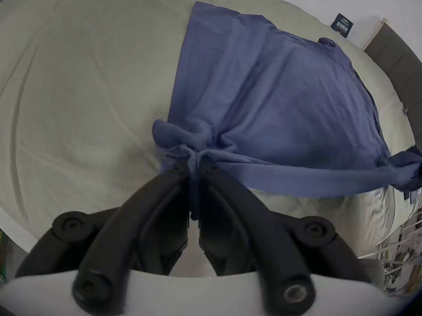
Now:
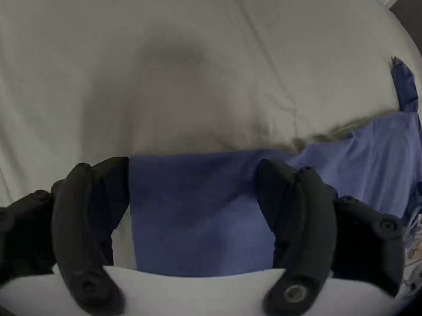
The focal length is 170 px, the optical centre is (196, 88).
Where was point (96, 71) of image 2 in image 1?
[157, 22]
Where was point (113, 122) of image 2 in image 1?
[161, 34]
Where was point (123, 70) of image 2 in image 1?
[167, 24]
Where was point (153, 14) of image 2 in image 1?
[180, 14]
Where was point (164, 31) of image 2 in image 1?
[183, 19]
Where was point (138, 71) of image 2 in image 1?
[172, 25]
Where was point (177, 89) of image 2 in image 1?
[186, 32]
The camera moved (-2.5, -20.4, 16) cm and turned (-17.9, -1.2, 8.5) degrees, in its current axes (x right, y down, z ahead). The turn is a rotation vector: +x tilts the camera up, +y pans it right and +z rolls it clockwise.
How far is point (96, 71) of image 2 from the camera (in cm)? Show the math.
Same point in image 1: (157, 22)
Lens distortion: too large to triangulate
Depth ≈ 11.6 cm
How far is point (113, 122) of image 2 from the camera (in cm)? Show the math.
Same point in image 1: (161, 34)
Lens distortion: too large to triangulate
Depth ≈ 10.4 cm
